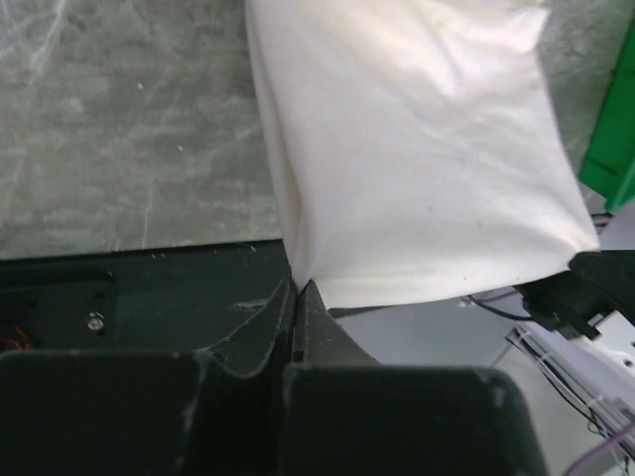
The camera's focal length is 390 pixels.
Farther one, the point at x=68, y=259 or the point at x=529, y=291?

The point at x=529, y=291 is more distant.

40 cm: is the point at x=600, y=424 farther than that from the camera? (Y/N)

Y

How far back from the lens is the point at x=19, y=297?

Somewhere near 25.1 cm.

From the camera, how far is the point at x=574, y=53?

37.2 cm from the camera.

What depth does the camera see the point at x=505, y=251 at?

Somewhere near 24.9 cm.

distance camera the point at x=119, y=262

Looks like 27.9 cm.

